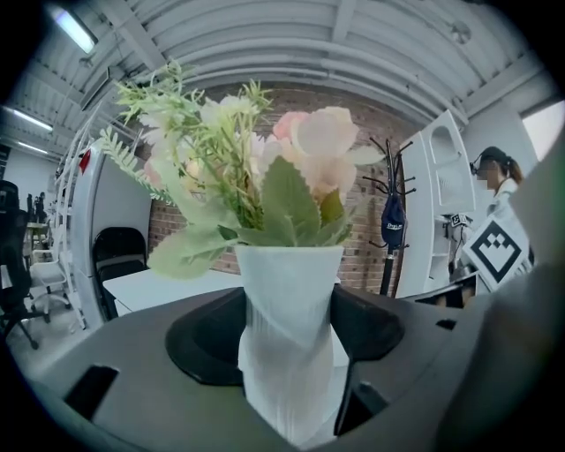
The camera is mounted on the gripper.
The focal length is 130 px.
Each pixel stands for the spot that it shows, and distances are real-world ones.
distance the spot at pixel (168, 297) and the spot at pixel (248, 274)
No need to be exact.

About 68 centimeters apart.

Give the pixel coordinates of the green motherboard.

I can't find the green motherboard in this picture.

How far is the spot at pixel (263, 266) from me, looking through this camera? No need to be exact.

It's about 7 centimeters away.

